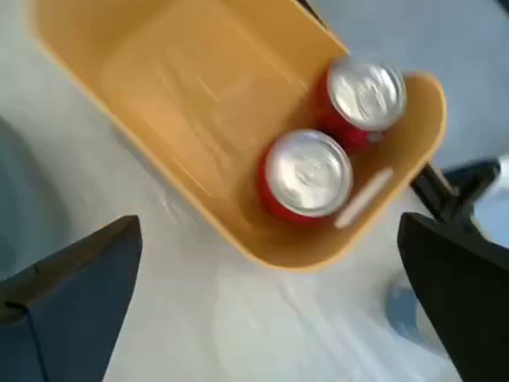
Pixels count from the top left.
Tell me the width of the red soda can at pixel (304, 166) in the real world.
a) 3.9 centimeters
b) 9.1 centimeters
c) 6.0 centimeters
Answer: c)
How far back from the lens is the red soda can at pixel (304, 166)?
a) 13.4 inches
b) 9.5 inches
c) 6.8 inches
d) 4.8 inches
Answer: b)
